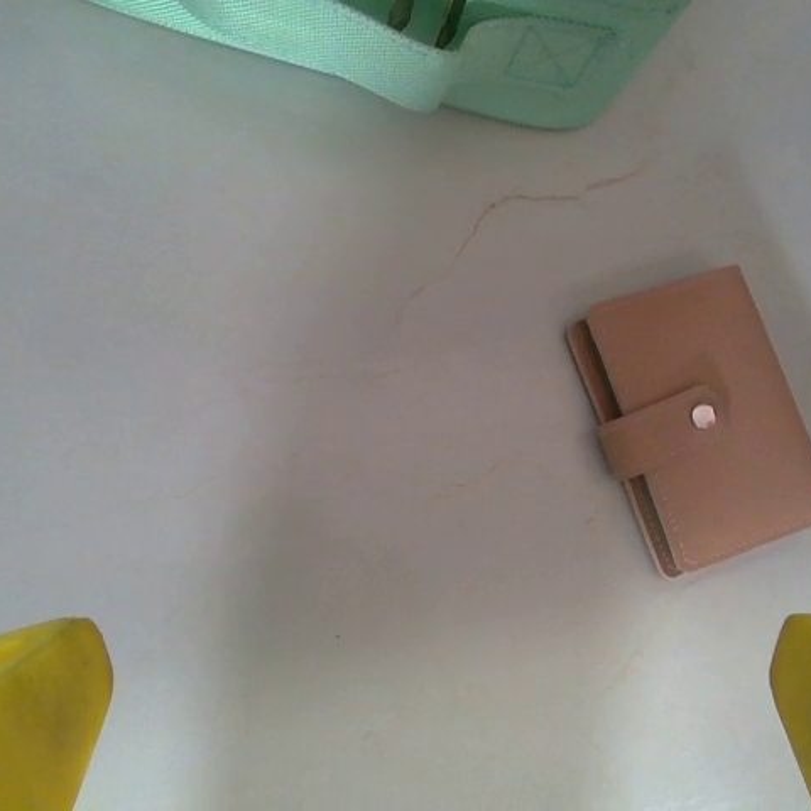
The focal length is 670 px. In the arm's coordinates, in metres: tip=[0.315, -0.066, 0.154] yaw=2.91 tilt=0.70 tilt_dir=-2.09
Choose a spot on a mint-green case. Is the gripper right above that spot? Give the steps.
Mint-green case: pixel (529, 51)
Spot straight below the gripper: (342, 595)
Gap right in the image ≈ 0.054 m
Gap up in the image ≈ 0.178 m
Image right, in the arm's axes = (cos(yaw), sin(yaw)) = (cos(2.91), sin(2.91)) = (-0.973, 0.230)
Image up, in the arm's axes = (-sin(yaw), cos(yaw)) = (-0.230, -0.973)
Move = gap right · image right + gap up · image up = 0.054 · (-0.973, 0.230) + 0.178 · (-0.230, -0.973) = (-0.093, -0.161) m
New position = tip + move = (0.315, -0.066) + (-0.093, -0.161) = (0.222, -0.227) m
Length of the move = √((-0.093)² + (-0.161)²) = 0.186 m
Lined up (within 0.02 m)? 0.186 ≥ 0.02, so no
